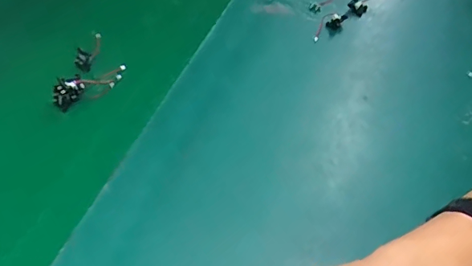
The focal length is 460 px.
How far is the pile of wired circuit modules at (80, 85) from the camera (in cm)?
49.2
